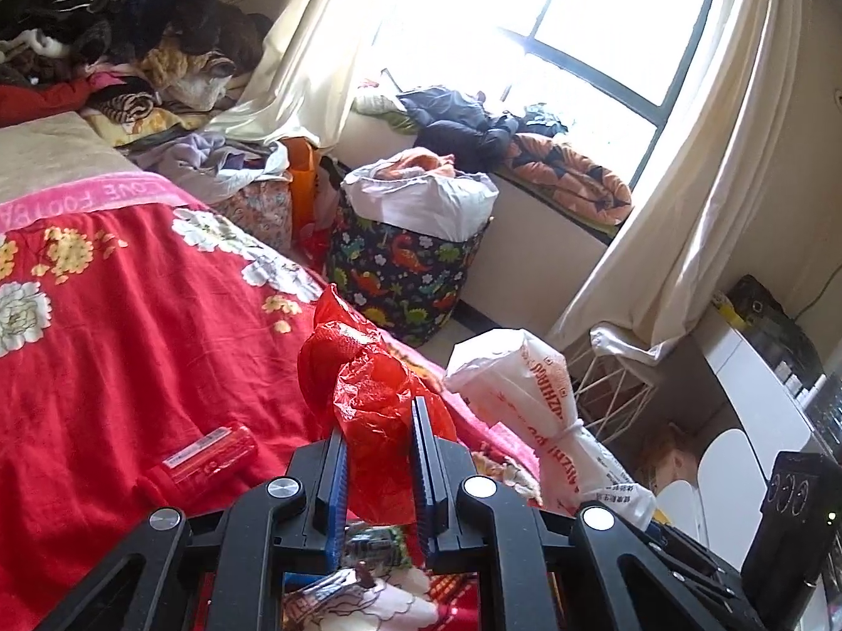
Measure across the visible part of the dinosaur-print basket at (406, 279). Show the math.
Real size ≈ 49.6 cm
Edges: (327, 258), (463, 284)
Size in the image = √((463 − 327)² + (284 − 258)²) = 138 px
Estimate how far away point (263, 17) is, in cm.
145.3
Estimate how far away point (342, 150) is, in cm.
164.8
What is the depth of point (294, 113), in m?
1.481
